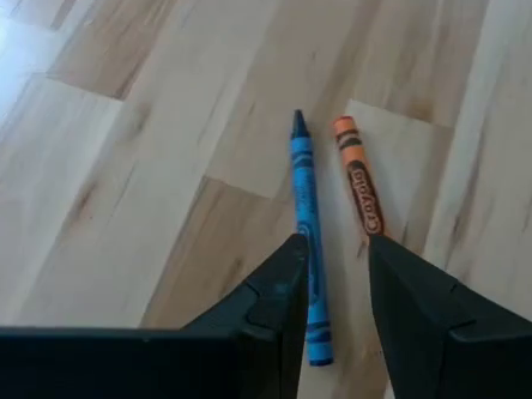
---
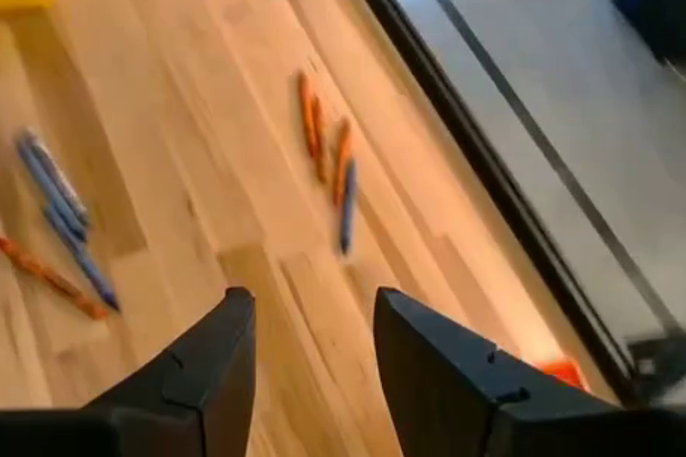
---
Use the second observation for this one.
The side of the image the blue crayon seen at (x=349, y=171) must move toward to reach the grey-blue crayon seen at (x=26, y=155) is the left.
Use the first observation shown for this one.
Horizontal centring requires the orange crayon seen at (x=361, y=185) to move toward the left.
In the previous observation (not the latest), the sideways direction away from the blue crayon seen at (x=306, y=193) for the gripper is right.
